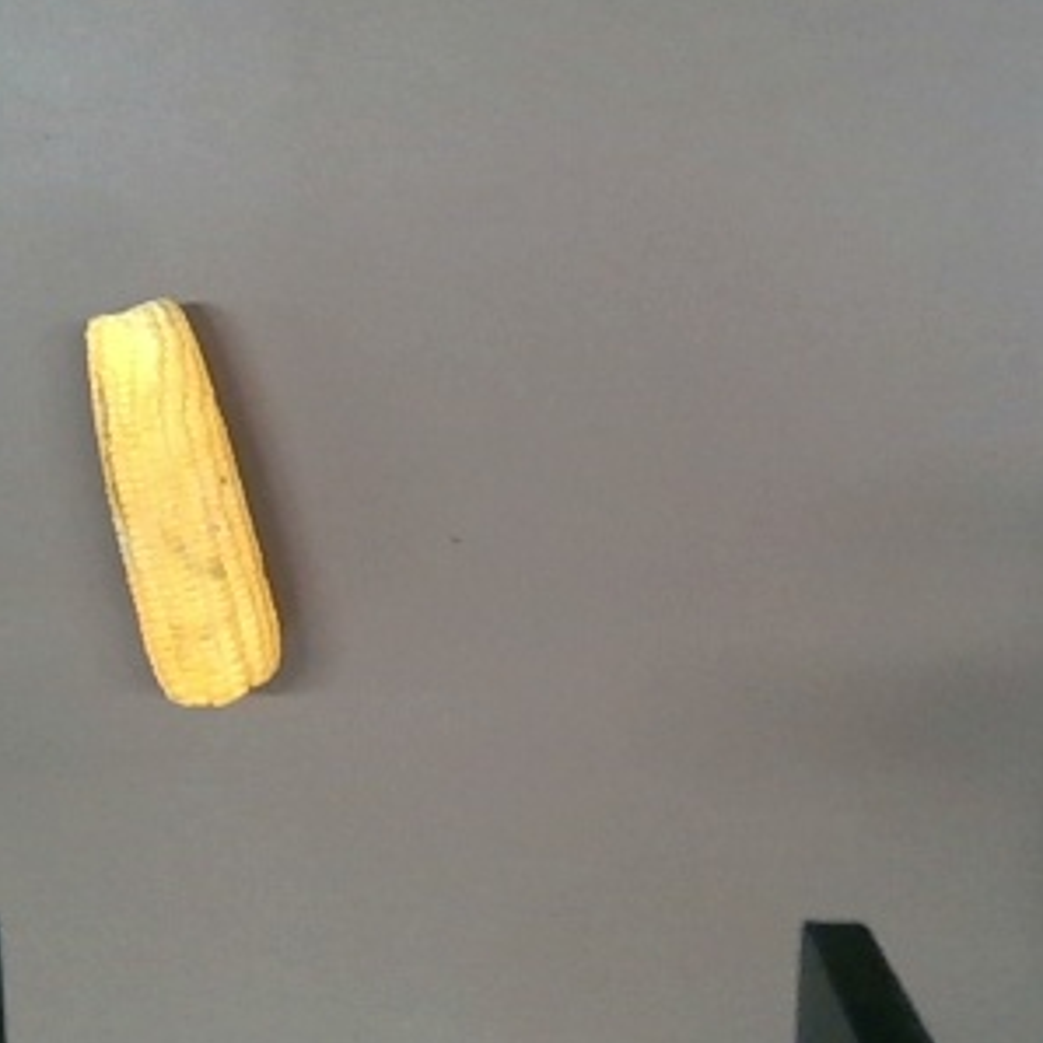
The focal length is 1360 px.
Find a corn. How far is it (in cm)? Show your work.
Location: (201, 593)
Edge pixels: (130, 310), (228, 701)
Span in pixels = sqrt((228 - 130)^2 + (701 - 310)^2) = 403 px
Actual span: about 15.2 cm
Distance = focal length * actual span / span in pixels = 1360 * 15.2 / 403 = 51.3 cm
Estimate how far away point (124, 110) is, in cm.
51.8
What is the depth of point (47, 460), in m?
0.54
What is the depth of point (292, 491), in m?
0.54
